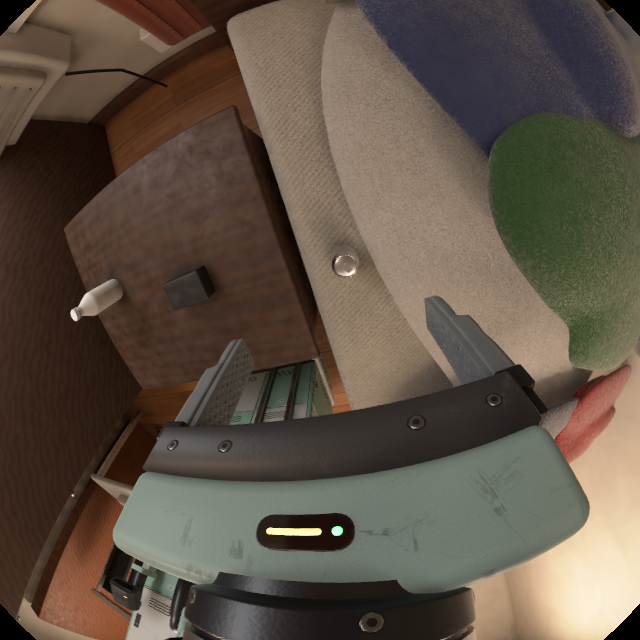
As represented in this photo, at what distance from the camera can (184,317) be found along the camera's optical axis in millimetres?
762

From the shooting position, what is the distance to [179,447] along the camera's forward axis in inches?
2.51

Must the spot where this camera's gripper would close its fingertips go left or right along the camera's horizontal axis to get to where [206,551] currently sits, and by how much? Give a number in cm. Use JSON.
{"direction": "left", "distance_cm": 3.1}

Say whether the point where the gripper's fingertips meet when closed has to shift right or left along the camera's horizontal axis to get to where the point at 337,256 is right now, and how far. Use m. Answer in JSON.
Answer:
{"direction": "right", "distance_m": 0.032}

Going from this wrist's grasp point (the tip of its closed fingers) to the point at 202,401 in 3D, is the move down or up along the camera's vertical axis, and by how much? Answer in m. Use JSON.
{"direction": "down", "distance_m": 0.029}

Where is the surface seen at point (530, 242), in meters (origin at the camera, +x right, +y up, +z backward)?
(0.364, 0.134, -0.327)

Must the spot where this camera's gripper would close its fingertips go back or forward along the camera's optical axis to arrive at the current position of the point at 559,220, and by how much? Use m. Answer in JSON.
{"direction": "forward", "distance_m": 0.120}

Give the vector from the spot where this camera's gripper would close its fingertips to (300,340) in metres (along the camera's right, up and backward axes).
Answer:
(-0.068, -0.054, -0.626)

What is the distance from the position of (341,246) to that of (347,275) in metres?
0.094

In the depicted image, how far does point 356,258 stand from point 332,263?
0.057m

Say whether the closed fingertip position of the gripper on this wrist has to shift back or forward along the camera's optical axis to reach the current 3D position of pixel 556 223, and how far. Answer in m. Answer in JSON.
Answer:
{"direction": "forward", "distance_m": 0.125}

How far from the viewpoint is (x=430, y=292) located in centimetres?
61.4

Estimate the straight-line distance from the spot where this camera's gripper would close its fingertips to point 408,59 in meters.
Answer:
0.452

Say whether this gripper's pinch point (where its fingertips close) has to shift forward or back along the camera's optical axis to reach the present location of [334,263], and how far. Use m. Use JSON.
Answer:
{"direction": "forward", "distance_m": 0.423}

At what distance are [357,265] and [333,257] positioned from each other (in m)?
0.059

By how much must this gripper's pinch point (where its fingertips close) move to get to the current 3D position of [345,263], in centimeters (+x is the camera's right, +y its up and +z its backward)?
(5.0, 13.7, -42.4)

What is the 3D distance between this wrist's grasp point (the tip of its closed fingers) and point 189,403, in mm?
89

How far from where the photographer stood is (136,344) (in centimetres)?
82.8

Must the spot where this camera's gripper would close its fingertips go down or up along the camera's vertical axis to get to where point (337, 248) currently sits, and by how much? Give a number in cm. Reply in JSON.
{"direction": "up", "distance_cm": 18.8}

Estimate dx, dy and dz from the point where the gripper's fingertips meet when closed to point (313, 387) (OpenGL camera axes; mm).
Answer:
(-39, -312, -1041)
